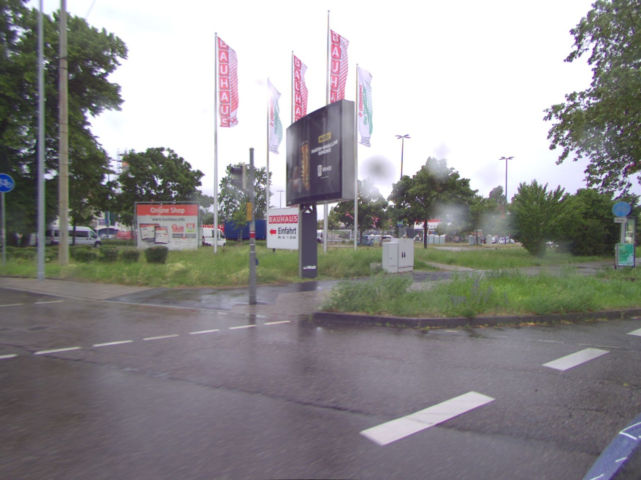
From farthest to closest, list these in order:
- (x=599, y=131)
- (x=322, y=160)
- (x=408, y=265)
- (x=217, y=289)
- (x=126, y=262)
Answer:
(x=599, y=131) → (x=408, y=265) → (x=126, y=262) → (x=322, y=160) → (x=217, y=289)

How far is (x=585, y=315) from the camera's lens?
7.90 metres

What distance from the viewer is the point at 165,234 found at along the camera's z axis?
2287 cm

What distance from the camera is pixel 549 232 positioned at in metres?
25.1

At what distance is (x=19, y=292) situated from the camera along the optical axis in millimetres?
10327

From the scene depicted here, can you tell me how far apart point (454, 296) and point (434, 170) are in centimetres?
2217

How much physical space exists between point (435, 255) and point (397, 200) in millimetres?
9662

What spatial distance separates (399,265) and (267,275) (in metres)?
5.54

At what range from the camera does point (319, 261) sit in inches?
598

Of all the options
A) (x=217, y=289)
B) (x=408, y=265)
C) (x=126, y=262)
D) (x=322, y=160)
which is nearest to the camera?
(x=217, y=289)

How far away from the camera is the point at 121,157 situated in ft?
110

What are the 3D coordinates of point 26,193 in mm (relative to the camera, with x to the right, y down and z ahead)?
(-21720, -3288, 28844)

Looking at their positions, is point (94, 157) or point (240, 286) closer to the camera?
point (240, 286)

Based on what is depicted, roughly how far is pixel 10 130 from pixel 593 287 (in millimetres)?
32079

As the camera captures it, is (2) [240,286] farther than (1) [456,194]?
No

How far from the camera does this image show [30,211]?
92.9 feet

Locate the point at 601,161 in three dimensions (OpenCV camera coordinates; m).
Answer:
(13.31, -3.60, 19.09)

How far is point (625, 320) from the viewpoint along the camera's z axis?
7.73 meters

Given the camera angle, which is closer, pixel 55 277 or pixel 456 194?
pixel 55 277

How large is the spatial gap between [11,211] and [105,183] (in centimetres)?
973

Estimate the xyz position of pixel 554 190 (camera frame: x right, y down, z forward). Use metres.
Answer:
(15.28, -3.15, 26.33)

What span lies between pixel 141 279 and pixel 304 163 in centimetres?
627

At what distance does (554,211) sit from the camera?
81.9ft
